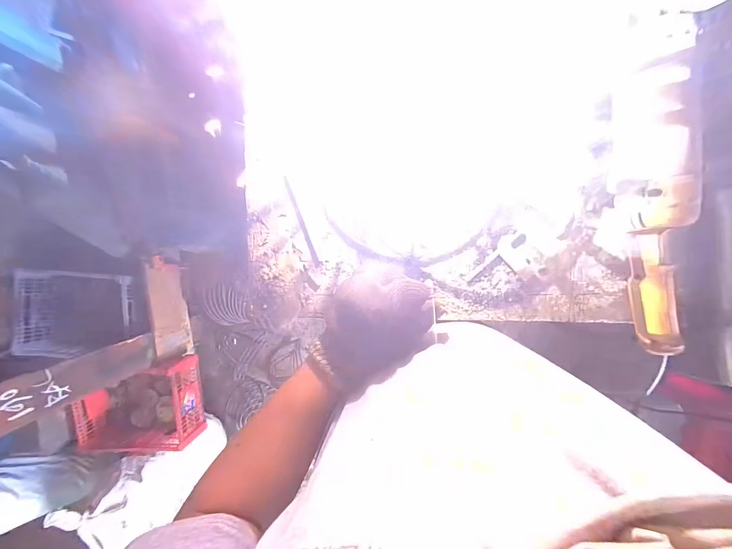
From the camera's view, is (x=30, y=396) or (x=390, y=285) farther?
(x=30, y=396)

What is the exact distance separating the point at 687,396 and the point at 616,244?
3.954 feet

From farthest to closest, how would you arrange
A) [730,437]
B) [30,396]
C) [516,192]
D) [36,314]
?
[36,314]
[730,437]
[30,396]
[516,192]

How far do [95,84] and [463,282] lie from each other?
113.5 centimetres

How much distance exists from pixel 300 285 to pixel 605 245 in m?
0.365

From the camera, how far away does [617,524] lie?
0.130m

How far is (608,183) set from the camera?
349 mm

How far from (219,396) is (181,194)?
0.854m

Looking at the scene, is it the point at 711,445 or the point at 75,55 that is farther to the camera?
the point at 711,445

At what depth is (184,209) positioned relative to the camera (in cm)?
120.6

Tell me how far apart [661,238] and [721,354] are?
0.156 meters

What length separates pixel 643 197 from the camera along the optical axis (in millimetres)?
301

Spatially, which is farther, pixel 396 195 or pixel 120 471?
pixel 120 471

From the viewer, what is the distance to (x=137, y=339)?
1.066m

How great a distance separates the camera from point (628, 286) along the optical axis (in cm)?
34.7

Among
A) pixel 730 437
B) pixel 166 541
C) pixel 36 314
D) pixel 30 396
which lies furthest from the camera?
pixel 36 314

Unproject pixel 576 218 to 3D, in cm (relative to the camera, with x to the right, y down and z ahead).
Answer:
(24.3, -6.4, 35.8)

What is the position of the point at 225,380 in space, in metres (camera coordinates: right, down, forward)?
(-0.604, 0.452, 1.329)

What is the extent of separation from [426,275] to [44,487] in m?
1.782

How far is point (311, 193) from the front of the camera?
1.246ft

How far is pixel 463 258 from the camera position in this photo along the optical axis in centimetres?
37.2

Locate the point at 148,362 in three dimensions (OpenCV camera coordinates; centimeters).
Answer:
(-77.3, 31.1, 110.3)

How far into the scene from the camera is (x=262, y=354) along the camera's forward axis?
4.389 feet
